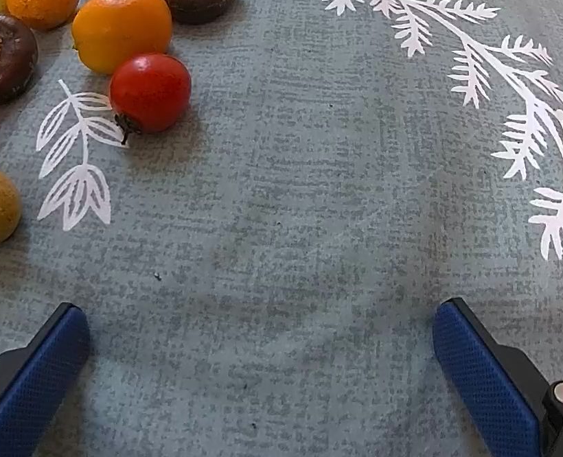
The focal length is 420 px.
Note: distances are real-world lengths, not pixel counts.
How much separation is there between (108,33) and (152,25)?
0.057ft

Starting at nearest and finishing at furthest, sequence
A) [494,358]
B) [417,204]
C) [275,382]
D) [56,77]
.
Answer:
[494,358] → [275,382] → [417,204] → [56,77]

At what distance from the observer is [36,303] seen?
4.41 inches

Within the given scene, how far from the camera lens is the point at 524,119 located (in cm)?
15.0

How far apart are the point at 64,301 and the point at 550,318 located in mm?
149

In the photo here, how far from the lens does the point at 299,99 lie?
152mm

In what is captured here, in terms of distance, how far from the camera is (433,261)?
0.12 meters

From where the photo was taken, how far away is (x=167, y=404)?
101 millimetres

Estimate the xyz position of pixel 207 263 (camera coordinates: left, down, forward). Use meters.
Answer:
(0.021, 0.010, 0.121)

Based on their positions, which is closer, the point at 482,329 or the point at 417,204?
the point at 482,329

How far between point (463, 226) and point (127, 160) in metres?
0.11

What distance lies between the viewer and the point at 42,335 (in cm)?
8.8

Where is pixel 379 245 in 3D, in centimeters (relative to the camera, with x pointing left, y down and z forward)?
(-2.9, 0.5, 12.4)

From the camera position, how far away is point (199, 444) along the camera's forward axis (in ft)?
0.31

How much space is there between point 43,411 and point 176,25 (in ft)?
0.55

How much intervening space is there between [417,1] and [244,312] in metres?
0.18

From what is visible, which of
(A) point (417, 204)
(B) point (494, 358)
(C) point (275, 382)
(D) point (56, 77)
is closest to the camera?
(B) point (494, 358)

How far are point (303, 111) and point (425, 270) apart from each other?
2.79 inches

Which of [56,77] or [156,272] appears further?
[56,77]

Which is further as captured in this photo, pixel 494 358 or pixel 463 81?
pixel 463 81

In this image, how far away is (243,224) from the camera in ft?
0.42

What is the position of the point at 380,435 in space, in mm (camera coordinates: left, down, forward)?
(-26, 54, 98)

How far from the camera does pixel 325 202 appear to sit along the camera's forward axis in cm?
13.1
